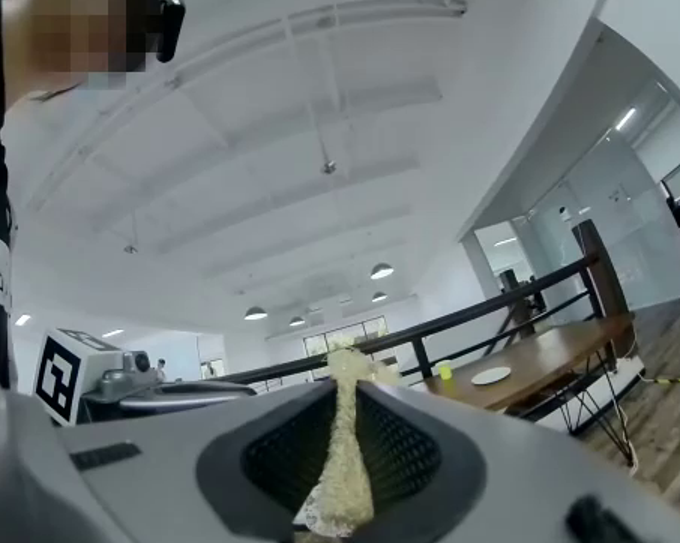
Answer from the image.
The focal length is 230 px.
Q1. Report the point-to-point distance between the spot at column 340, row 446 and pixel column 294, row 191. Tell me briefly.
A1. Straight line: 414 centimeters.

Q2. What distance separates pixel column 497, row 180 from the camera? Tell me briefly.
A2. Roughly 215 centimeters from the viewpoint.

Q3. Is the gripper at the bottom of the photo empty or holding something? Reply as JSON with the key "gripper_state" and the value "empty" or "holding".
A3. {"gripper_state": "holding"}

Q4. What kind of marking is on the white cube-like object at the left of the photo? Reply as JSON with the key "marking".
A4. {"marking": "black and white square fiducial marker"}

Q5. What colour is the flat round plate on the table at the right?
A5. White

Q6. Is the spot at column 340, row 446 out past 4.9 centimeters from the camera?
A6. yes

